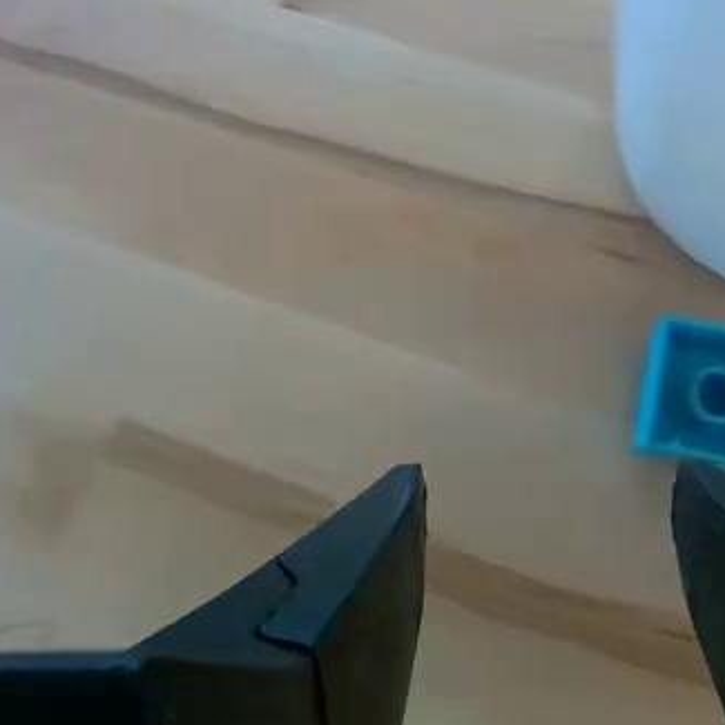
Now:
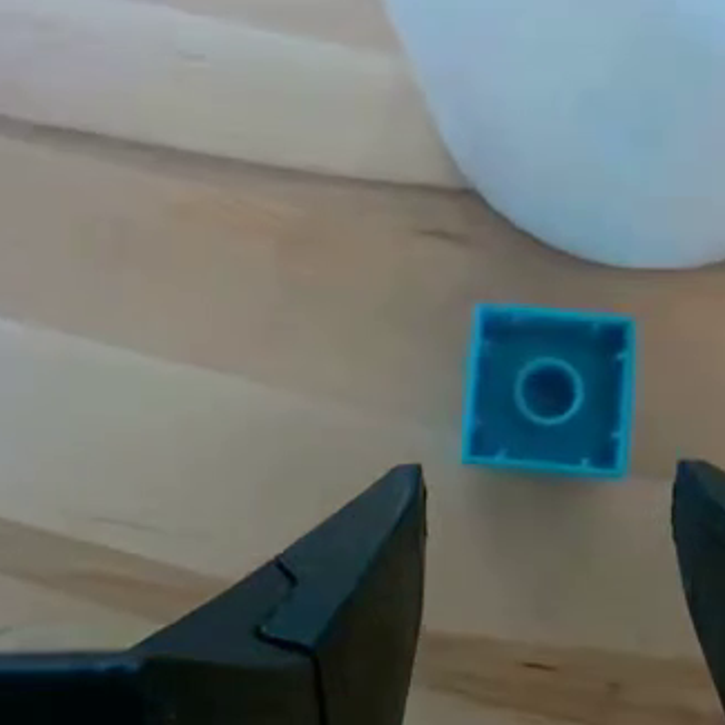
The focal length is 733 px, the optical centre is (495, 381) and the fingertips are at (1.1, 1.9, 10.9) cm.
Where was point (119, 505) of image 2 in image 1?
[324, 457]
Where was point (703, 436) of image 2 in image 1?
out of view
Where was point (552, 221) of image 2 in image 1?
[719, 253]
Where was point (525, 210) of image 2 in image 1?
[695, 241]
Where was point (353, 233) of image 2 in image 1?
[543, 246]
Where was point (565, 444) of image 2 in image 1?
out of view
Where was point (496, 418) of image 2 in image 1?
[673, 412]
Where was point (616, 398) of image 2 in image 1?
out of view
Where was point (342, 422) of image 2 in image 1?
[527, 407]
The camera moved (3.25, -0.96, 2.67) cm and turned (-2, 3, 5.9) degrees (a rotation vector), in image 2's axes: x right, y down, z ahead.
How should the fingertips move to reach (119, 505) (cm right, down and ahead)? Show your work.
Same point in image 1: (324, 457)
Lens distortion: small
With the camera's turn undone = (324, 457) rotated by (2, -3, -5.9) degrees = (291, 451)
Shift in x = 291 − 119 = 172 px
Pixels from centre = 291 − 495 = -204 px
Depth = (focal length × move right − pixels from centre × move ahead) / shift = (733 × 3.25 − (-204) × 2.67) / 172 = (2382.25 − (-544.68)) / 172 = 2926.93 / 172 = 17.0 cm
Right of the camera = (x − centre x) × depth / focal length = (119 − 495) × 17.0 / 733 = -8.7 cm
Down from the camera = (y − centre y) × depth / focal length = (505 − 381) × 17.0 / 733 = 2.9 cm
Offset = (right, down, depth) − fingertips = (-8.7, 2.9, 17.0) − (1.1, 1.9, 10.9) = (-9.8, 1.0, 6.1) cm
Would the fingertips close on that exact spot? no
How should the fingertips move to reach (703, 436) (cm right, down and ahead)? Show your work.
Same point in image 1: out of view, so can't triangulate
Depth ≈ 16.4 cm
Right of the camera = (x − centre x) × depth / focal length = (703 − 495) × 16.4 / 733 = 4.7 cm
Down from the camera = (y − centre y) × depth / focal length = (436 − 381) × 16.4 / 733 = 1.2 cm
Offset = (right, down, depth) − fingertips = (4.7, 1.2, 16.4) − (1.1, 1.9, 10.9) = (3.6, -0.7, 5.5) cm
Would the fingertips close on that exact spot? no
